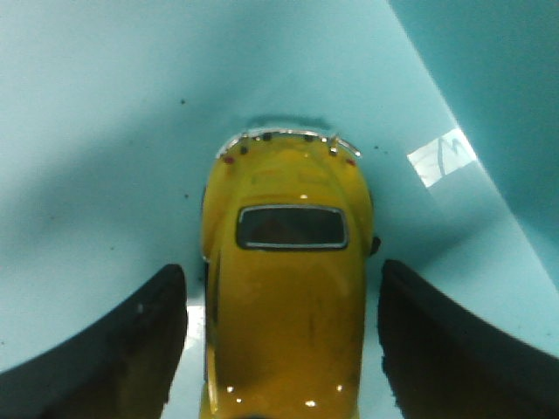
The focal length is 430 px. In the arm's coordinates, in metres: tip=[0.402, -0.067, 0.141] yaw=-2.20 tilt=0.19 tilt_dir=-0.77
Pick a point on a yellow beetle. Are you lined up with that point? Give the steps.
Yellow beetle: at (286, 278)
Spot straight below the gripper: (278, 314)
Error right in the picture ≈ 0.000 m
Error up in the picture ≈ 0.016 m
Picture right, in the arm's axes = (cos(yaw), sin(yaw)) = (cos(-2.20), sin(-2.20)) = (-0.589, -0.808)
Picture up, in the arm's axes = (-sin(yaw), cos(yaw)) = (0.808, -0.589)
Move = error right * picture right + error up * picture up = 0.000 * (-0.589, -0.808) + 0.016 * (0.808, -0.589) = (0.013, -0.009) m
Goal = tip + move = (0.402, -0.067) + (0.013, -0.009) = (0.415, -0.076) m
Length of the move = sqrt(0.013^2 + (-0.009)^2) = 0.016 m
Lined up (within 0.02 m)? 0.016 < 0.02, so yes
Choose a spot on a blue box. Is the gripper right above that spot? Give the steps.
Blue box: at (105, 97)
Spot straight below the gripper: (278, 314)
Error right in the picture ≈ -0.049 m
Error up in the picture ≈ 0.056 m
Picture right, in the arm's axes = (cos(yaw), sin(yaw)) = (cos(-2.20), sin(-2.20)) = (-0.589, -0.808)
Picture up, in the arm's axes = (-sin(yaw), cos(yaw)) = (0.808, -0.589)
Move = error right * picture right + error up * picture up = -0.049 * (-0.589, -0.808) + 0.056 * (0.808, -0.589) = (0.074, 0.007) m
Goal = tip + move = (0.402, -0.067) + (0.074, 0.007) = (0.476, -0.060) m
Length of the move = sqrt(0.074^2 + 0.007^2) = 0.074 m
Lined up (within 0.02 m)? 0.074 >= 0.02, so no
